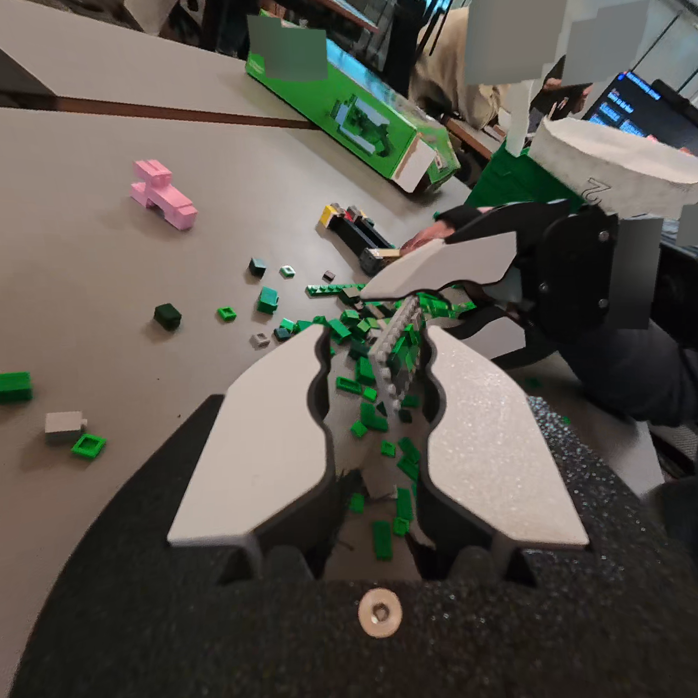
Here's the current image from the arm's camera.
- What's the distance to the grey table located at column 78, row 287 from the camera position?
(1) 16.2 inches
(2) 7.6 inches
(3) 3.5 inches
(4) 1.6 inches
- (2) 7.6 inches
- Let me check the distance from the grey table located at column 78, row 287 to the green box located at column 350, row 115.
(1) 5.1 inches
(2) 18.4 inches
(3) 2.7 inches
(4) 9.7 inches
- (2) 18.4 inches
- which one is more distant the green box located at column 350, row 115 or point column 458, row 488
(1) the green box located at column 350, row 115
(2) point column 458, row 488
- (1) the green box located at column 350, row 115
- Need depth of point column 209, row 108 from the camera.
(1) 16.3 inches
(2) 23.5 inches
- (1) 16.3 inches
